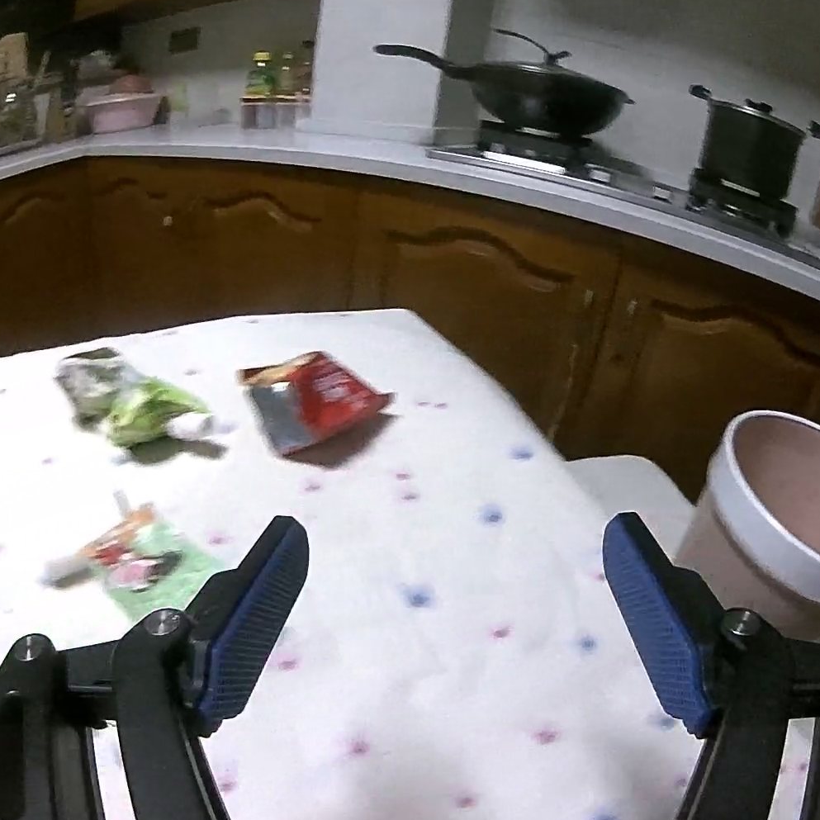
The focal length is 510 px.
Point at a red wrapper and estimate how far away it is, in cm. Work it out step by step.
Location: (308, 400)
Opposite edges: (300, 356), (335, 434)
Size in pixels = √((335 - 300)² + (434 - 356)²) = 85 px
Real size ≈ 5.3 cm
Distance = focal length × real size / size in pixels = 510 × 5.3 / 85 = 31.8 cm
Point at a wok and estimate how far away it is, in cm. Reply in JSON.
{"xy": [551, 98], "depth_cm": 83.8}
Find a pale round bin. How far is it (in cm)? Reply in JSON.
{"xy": [785, 538], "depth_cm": 26.8}
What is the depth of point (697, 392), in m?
0.773
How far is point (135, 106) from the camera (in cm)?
133.0
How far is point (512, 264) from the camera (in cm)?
79.0
